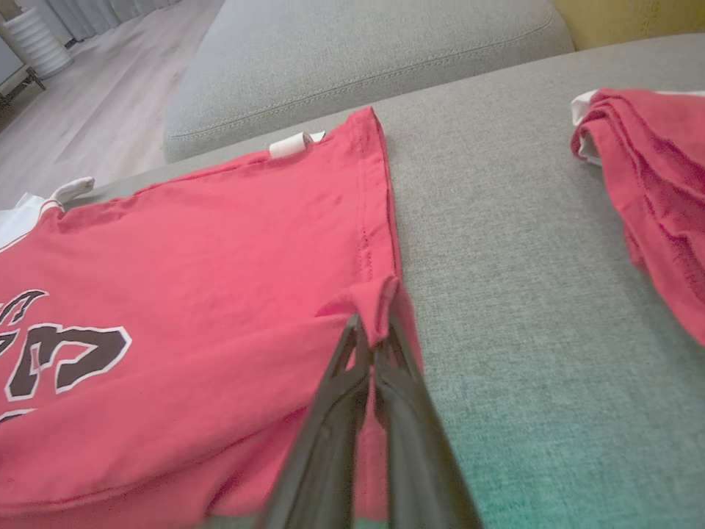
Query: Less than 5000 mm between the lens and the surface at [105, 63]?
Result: yes
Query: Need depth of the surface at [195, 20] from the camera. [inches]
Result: approximately 94.9 in
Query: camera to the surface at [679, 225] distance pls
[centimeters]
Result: approximately 12.3 cm
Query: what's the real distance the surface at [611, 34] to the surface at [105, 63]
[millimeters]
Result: approximately 2900 mm
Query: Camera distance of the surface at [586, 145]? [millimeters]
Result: approximately 174 mm
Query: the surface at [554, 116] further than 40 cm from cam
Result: no
